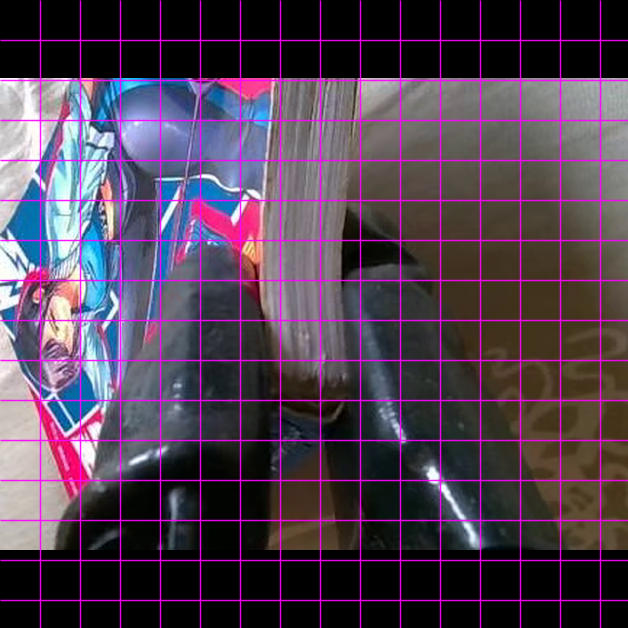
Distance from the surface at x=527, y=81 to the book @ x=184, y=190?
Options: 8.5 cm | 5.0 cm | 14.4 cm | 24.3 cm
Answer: 8.5 cm
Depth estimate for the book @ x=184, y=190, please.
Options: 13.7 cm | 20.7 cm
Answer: 13.7 cm
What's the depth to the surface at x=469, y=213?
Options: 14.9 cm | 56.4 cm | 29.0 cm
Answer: 14.9 cm
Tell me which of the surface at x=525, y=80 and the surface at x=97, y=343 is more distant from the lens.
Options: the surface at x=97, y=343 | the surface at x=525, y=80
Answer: the surface at x=97, y=343
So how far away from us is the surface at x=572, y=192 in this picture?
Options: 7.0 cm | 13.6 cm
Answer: 13.6 cm
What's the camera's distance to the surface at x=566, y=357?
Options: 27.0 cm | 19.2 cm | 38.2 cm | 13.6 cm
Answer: 13.6 cm
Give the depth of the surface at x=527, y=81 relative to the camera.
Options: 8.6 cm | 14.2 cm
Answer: 14.2 cm
